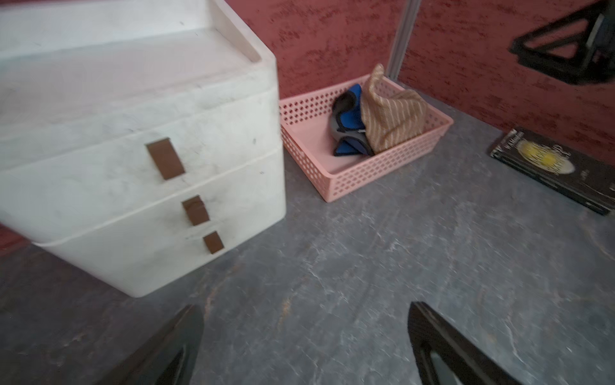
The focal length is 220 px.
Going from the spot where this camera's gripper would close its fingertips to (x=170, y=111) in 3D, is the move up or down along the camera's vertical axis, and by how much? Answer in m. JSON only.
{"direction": "up", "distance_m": 0.115}

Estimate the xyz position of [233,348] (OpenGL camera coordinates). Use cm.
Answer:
(-9.3, -19.2, -28.0)

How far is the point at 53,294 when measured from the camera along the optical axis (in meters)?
0.31

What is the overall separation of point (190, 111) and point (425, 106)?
1.612ft

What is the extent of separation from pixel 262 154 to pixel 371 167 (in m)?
0.23

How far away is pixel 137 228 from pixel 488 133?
2.620 ft

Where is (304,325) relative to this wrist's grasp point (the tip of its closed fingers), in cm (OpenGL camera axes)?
(-0.2, -12.4, -20.3)

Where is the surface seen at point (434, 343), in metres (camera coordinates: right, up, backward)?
(0.046, -0.051, -0.077)

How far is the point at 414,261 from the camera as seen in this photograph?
1.179ft

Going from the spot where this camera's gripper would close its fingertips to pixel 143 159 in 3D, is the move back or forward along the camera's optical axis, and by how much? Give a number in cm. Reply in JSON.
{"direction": "forward", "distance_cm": 10.3}

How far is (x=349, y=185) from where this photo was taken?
421 mm

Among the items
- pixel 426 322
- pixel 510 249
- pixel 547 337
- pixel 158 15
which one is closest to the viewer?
pixel 426 322

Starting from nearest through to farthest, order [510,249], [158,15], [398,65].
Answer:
[158,15] → [510,249] → [398,65]

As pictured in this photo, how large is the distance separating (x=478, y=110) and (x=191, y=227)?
2.792ft

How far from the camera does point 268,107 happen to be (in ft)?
0.80

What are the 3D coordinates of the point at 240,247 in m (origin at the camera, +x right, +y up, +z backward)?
(-0.110, -0.090, -0.366)

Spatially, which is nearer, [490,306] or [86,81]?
[86,81]

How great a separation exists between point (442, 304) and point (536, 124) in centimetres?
60.3

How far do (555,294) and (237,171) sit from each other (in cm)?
50.7

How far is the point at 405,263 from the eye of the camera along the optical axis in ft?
1.17

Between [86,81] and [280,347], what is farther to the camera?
[280,347]

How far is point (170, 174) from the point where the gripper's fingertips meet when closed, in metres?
0.19

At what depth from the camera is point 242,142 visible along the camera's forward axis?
250 millimetres

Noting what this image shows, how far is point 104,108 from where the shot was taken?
6.48 inches

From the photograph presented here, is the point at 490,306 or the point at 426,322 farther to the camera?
the point at 490,306

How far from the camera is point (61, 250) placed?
0.686 feet

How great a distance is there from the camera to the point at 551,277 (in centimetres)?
34.9
